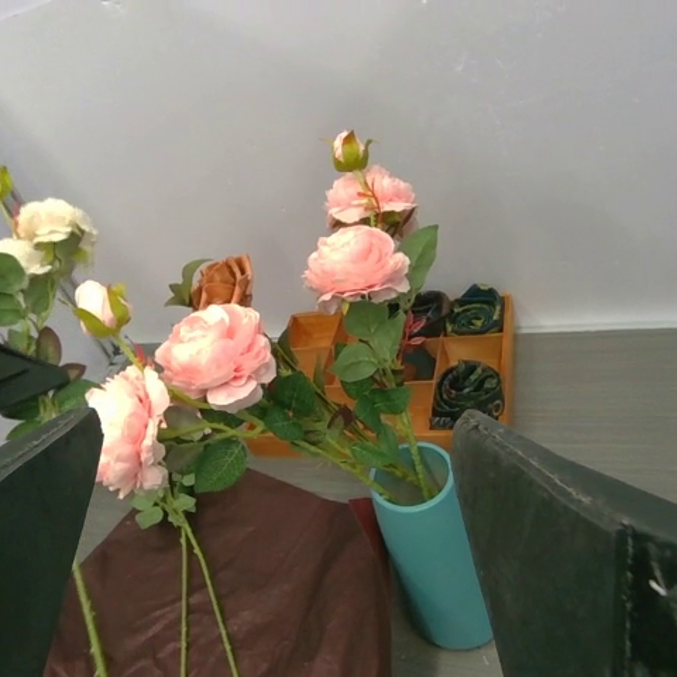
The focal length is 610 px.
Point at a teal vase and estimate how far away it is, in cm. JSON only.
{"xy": [421, 528], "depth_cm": 47.7}
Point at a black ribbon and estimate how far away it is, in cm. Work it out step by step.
Position in the image: (471, 381)
Edges: (435, 394), (504, 394)
Apparent size = 504 - 435 = 69 px
True size ≈ 7.9 cm
Depth = focal length × true size / apparent size = 610 × 7.9 / 69 = 69.8 cm
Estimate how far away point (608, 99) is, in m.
0.663
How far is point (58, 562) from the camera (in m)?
0.122
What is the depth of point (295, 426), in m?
0.420
